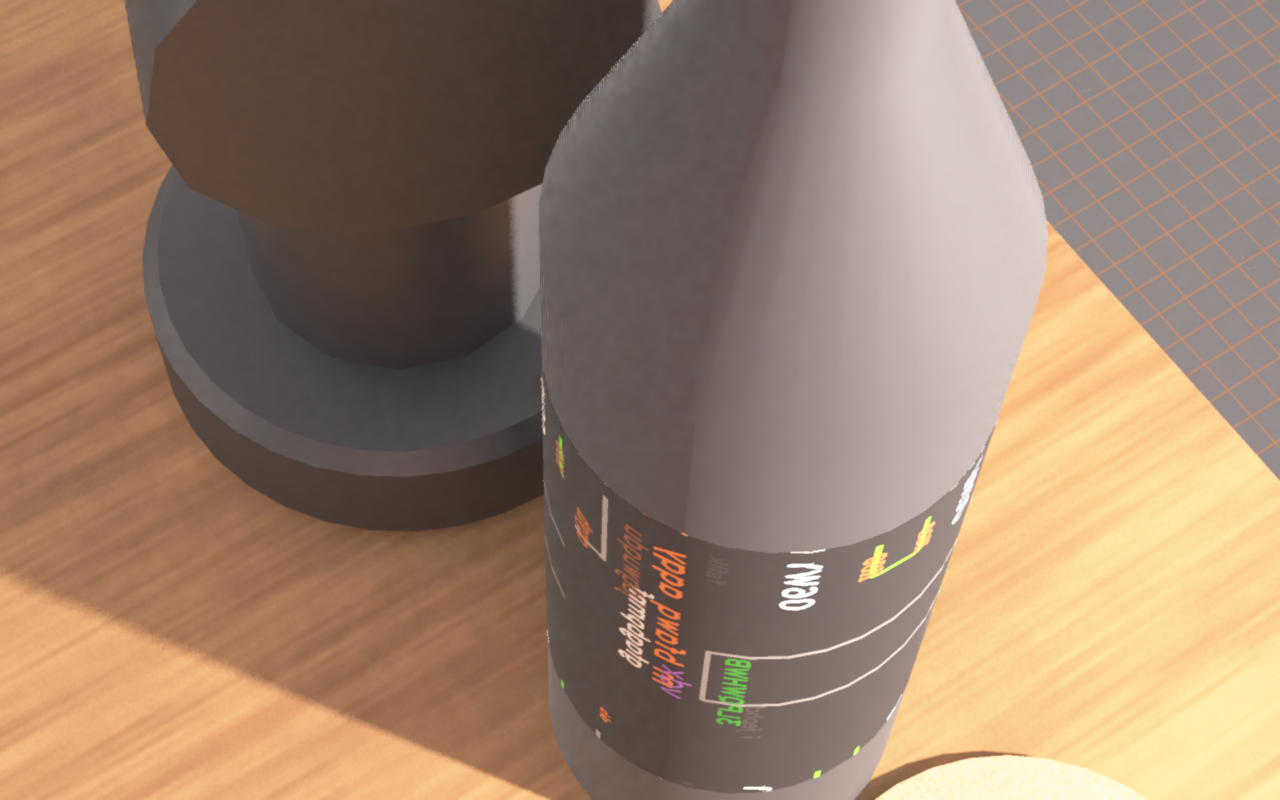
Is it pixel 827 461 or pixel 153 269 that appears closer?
pixel 827 461

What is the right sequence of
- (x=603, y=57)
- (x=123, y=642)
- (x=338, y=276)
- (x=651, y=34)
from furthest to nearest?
(x=123, y=642) → (x=338, y=276) → (x=603, y=57) → (x=651, y=34)

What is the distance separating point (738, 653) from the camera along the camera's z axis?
38.8 cm

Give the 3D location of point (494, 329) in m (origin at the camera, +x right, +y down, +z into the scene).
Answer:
(-0.032, -0.015, 0.502)

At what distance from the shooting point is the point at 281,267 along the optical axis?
48.0cm

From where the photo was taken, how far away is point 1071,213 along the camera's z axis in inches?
64.85

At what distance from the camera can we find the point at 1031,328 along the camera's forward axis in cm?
55.0

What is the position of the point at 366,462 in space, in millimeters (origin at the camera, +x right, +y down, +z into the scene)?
(-59, 13, 491)

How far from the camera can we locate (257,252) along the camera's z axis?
0.49m

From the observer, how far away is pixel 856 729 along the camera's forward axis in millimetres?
439

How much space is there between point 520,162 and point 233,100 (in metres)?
0.06

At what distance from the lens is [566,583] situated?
41.1cm

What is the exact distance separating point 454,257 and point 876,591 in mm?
133

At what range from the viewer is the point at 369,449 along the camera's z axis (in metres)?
0.49

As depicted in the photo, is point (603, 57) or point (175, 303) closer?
point (603, 57)

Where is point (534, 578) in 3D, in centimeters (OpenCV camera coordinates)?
(-2.4, 4.0, 51.5)

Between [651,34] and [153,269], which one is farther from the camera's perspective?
[153,269]

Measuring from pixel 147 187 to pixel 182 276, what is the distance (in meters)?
0.06

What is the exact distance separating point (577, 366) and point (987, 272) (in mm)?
62

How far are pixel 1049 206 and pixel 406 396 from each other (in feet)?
3.98

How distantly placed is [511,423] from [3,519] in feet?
0.40

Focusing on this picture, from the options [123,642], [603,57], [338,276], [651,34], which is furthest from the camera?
[123,642]

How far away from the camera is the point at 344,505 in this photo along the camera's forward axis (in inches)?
19.93
